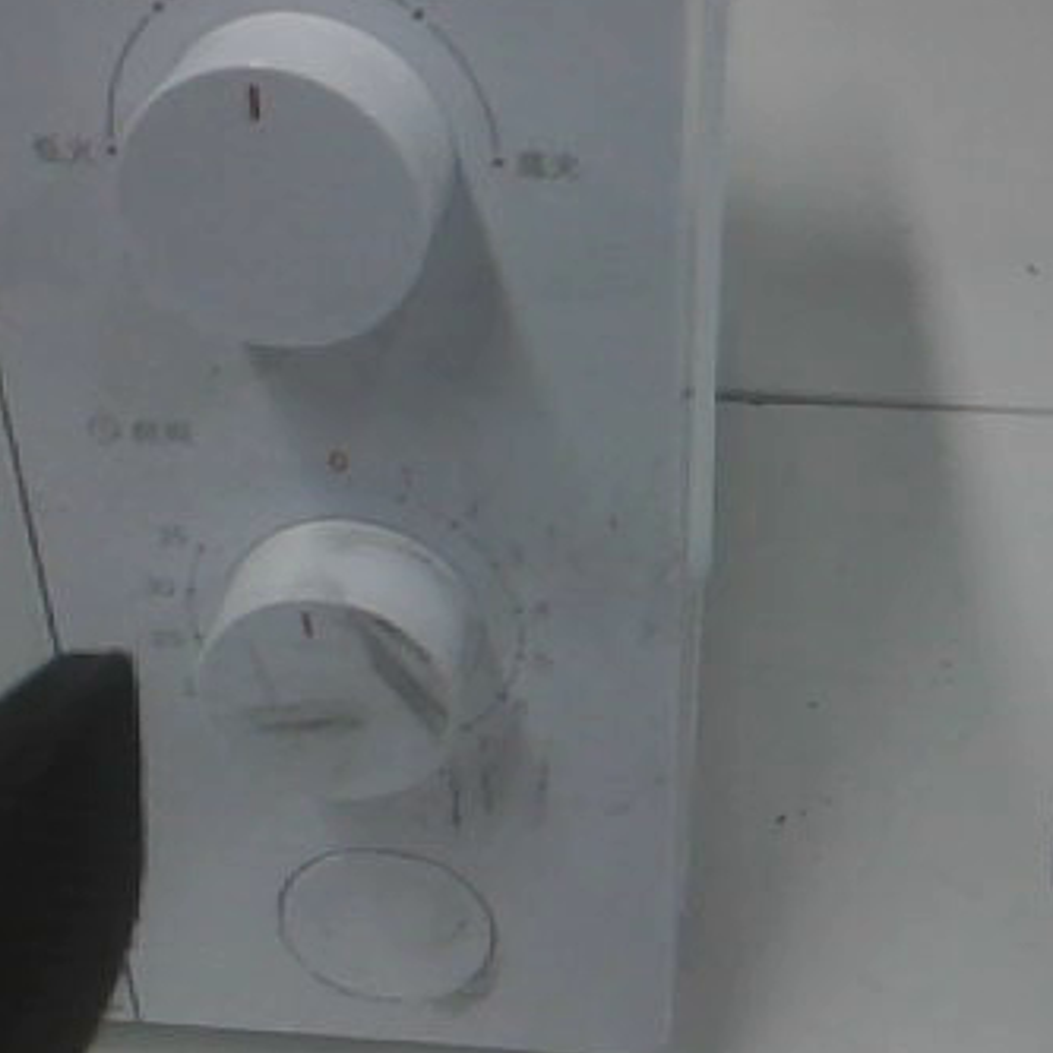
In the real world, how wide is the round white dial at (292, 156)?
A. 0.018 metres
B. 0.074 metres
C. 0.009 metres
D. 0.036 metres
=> D
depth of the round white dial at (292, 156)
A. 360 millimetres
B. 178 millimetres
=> B
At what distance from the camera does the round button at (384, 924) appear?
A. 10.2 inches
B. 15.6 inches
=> A
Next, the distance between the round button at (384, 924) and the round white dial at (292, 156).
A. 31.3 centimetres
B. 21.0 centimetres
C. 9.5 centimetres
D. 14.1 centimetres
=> D
